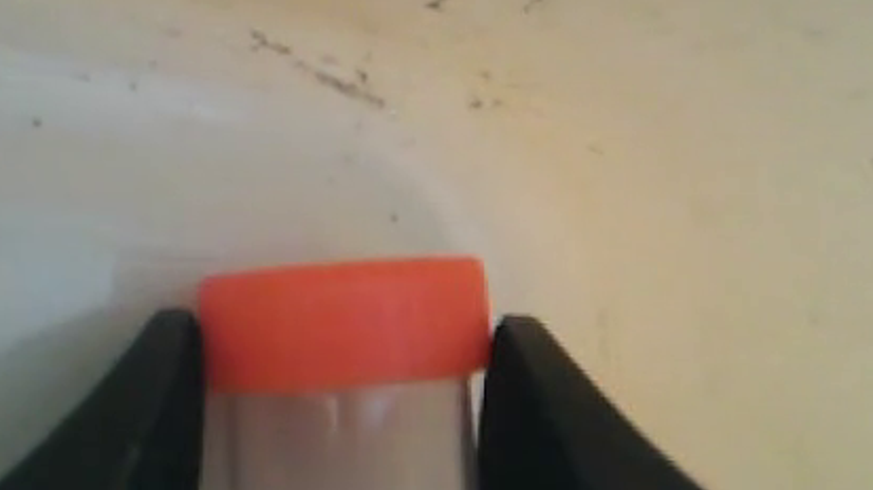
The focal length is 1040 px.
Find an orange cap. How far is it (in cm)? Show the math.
Location: (383, 319)
Edge pixels: (340, 265), (349, 387)
Span in pixels = √((349 − 340)² + (387 − 265)²) = 122 px
Actual span ≈ 1.4 cm
Distance from the camera = focal length × actual span ÷ span in pixels = 1040 × 1.4 ÷ 122 = 11.9 cm
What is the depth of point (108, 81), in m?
0.12
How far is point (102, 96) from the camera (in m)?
0.12
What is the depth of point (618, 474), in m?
0.09
